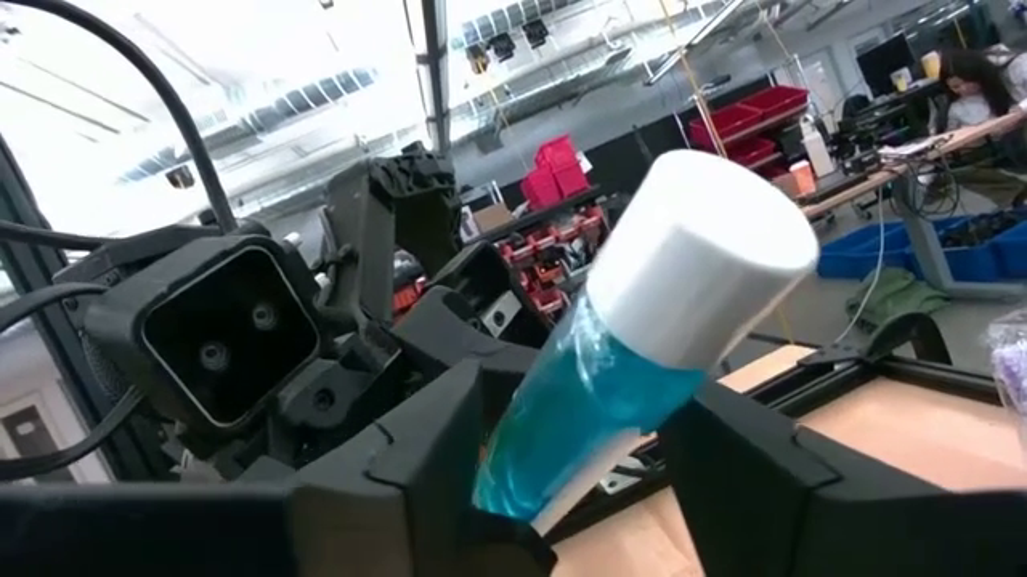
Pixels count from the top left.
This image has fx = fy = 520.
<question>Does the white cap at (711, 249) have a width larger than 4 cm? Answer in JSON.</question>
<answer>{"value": false}</answer>
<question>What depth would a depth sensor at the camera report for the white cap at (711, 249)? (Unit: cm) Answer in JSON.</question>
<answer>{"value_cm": 5.5}</answer>
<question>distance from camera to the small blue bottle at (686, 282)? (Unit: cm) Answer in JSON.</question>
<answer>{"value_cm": 5.8}</answer>
